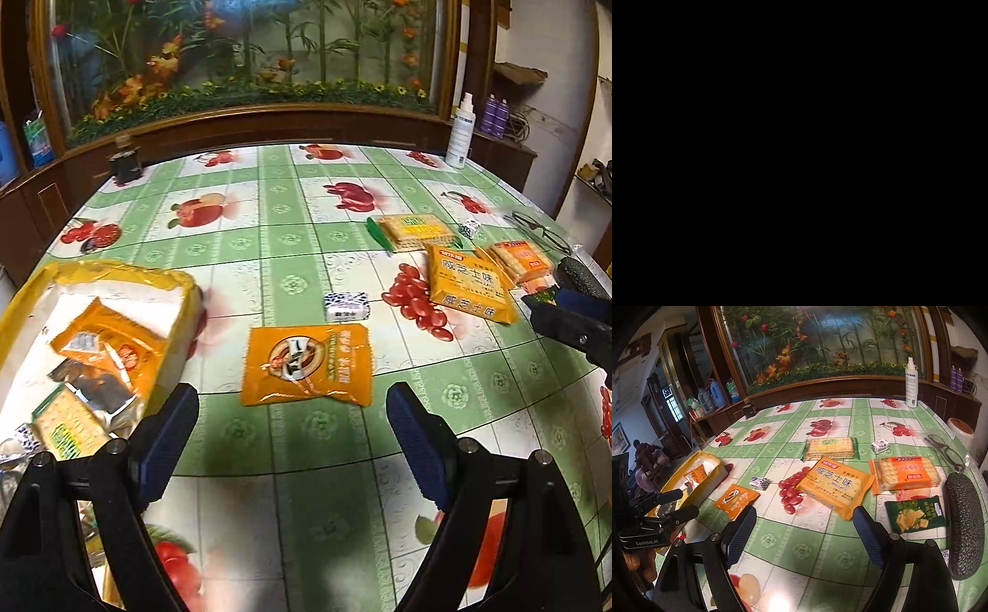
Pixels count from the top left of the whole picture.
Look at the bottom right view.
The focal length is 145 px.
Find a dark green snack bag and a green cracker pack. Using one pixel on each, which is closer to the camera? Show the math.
Dark green snack bag: pixel (915, 515), depth ≈ 13.3 cm
Green cracker pack: pixel (832, 448), depth ≈ 25.5 cm
Depths: 13.3 < 25.5
Answer: dark green snack bag
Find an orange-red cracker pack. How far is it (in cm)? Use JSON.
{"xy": [905, 476], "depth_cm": 16.8}
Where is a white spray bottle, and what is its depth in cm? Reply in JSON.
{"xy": [912, 384], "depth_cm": 29.9}
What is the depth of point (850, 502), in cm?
17.2
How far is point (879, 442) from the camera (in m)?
0.243
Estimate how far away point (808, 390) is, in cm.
111.3
